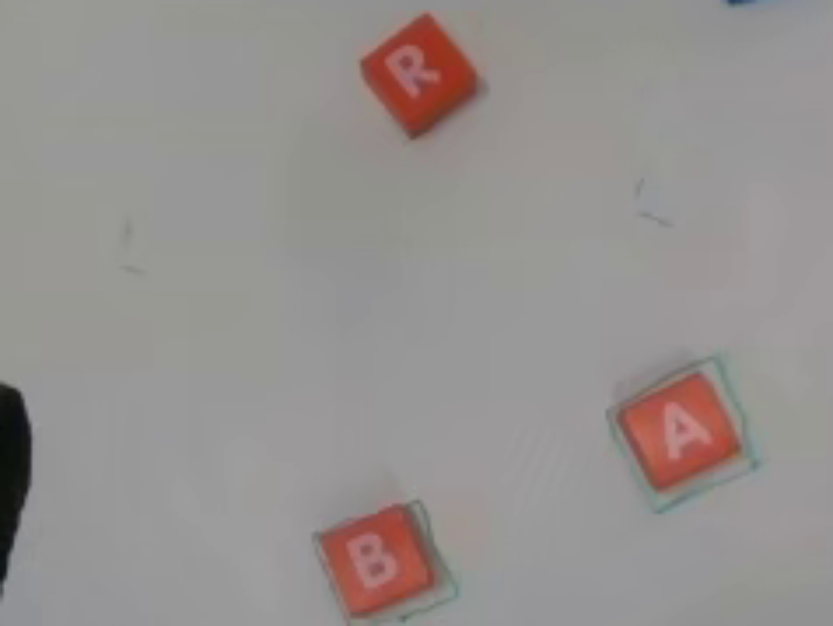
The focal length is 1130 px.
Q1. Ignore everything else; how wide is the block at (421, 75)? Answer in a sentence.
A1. In reality, the block at (421, 75) is 3.1 centimetres wide.

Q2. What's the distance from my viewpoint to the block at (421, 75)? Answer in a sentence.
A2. The depth of the block at (421, 75) is 39.1 centimetres.

